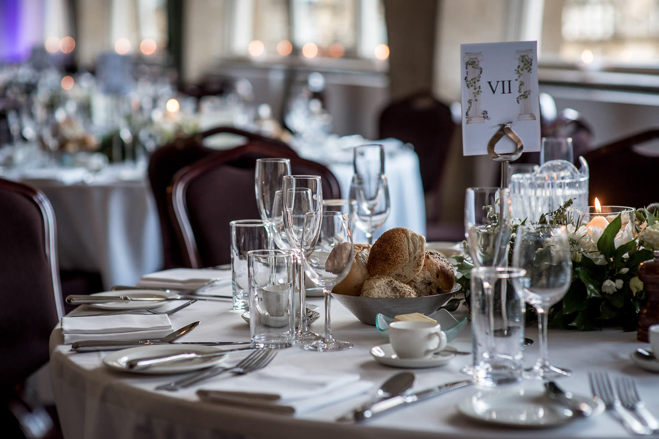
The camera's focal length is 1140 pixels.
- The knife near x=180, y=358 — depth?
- 140.3 centimeters, roughly.
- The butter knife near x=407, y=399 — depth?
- 127.1 centimeters, roughly.
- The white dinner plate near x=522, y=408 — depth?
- 124.7 centimeters, roughly.
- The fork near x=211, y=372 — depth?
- 136.7 centimeters, roughly.
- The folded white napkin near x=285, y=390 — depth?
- 129.3 centimeters, roughly.
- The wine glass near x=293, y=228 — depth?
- 152.8 centimeters, roughly.
